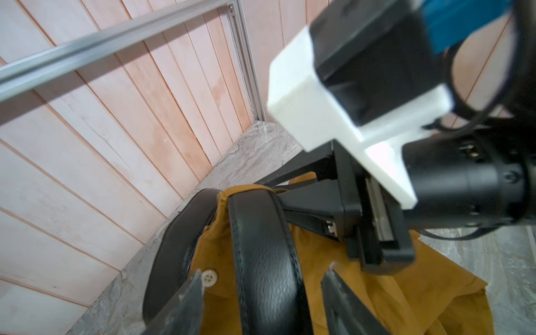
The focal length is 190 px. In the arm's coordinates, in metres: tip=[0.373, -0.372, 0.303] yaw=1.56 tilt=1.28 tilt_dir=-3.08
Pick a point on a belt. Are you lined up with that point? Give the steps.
Belt: at (261, 232)
Where the gripper would land if it went straight down: (263, 277)
Error right in the picture ~ 0.000 m
Error up in the picture ~ 0.021 m
Picture right, in the arm's axes = (cos(yaw), sin(yaw)) = (cos(1.56), sin(1.56)) = (0.011, 1.000)
Picture up, in the arm's axes = (-sin(yaw), cos(yaw)) = (-1.000, 0.011)
Move = error right * picture right + error up * picture up = 0.000 * (0.011, 1.000) + 0.021 * (-1.000, 0.011) = (-0.021, 0.000) m
Target = tip + move = (0.373, -0.372) + (-0.021, 0.000) = (0.352, -0.372) m
Length of the move = sqrt((-0.021)**2 + 0.000**2) = 0.021 m
Lined up (within 0.02 m)? 0.021 >= 0.02, so no
